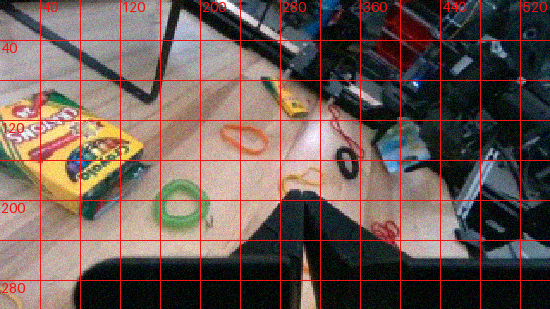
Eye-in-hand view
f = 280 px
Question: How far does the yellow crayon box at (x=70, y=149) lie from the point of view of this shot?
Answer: 21.6 centimeters.

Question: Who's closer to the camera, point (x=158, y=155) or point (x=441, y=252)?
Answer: Point (x=158, y=155).

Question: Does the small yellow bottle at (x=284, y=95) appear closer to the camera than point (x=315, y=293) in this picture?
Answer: No.

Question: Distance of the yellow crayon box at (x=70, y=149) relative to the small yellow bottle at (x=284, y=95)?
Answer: 33.0 centimeters.

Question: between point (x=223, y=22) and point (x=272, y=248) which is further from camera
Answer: Point (x=223, y=22).

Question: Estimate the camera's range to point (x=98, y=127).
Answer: 24.2 centimeters.

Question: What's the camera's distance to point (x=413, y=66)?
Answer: 359.0 centimeters.

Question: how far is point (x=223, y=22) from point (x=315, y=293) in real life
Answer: 59.2 centimeters.

